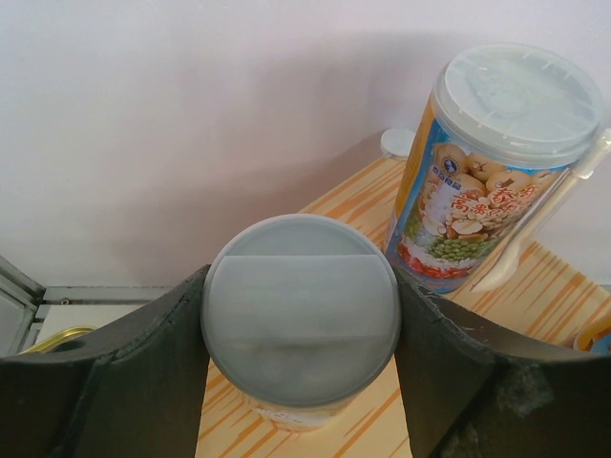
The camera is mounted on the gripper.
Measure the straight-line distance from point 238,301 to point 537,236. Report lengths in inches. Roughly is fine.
19 in
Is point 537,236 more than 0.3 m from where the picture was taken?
yes
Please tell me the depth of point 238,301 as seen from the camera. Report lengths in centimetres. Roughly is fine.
12 cm
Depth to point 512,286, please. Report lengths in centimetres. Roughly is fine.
25 cm
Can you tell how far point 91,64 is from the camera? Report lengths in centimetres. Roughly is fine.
27 cm
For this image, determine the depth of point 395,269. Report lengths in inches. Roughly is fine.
5 in
